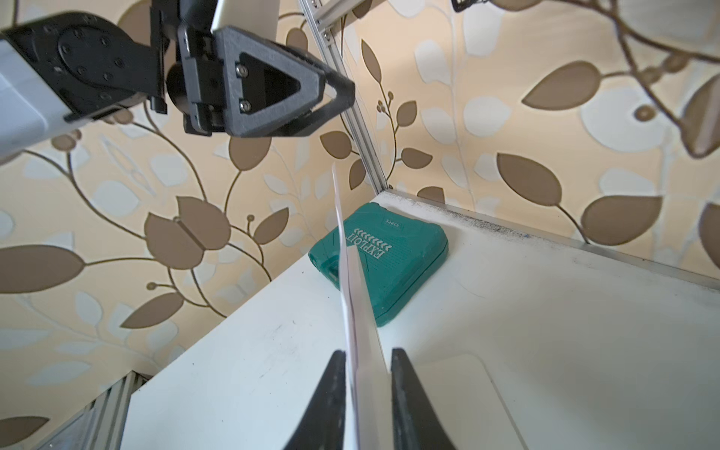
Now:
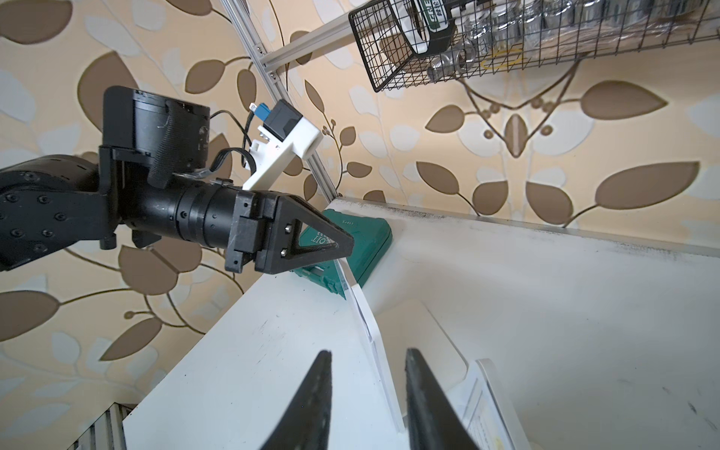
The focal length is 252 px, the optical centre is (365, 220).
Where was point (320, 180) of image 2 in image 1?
[369, 167]
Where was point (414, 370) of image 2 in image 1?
on the gripper
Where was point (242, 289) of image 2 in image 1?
[269, 277]
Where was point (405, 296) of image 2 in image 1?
[457, 345]
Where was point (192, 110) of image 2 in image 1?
moved
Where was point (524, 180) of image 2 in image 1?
[703, 201]
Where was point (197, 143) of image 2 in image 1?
moved
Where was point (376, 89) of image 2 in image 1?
[457, 10]
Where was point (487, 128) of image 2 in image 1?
[646, 102]
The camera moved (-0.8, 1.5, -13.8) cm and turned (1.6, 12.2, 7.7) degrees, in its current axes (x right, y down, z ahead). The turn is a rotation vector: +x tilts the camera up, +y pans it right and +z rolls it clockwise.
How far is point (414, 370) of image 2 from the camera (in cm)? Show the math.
Match in image 1: it moves with the camera, so can't triangulate
Depth ≈ 8.3 cm
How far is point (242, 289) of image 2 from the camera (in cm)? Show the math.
Match in image 1: (269, 277)
Lens distortion: small
Without the rotation = (269, 277) rotated by (-1.6, -12.2, -7.7) degrees = (211, 309)
Shift in x = 211 − 242 = -31 px
Pixels from centre = 211 − 365 = -154 px
Depth = (focal length × move right − pixels from centre × move ahead) ÷ shift = (252 × (-0.8) − (-154) × (-13.8)) ÷ (-31) = (-201.6 − 2125.2) ÷ (-31) = -2326.8 ÷ (-31) = 75.1 cm
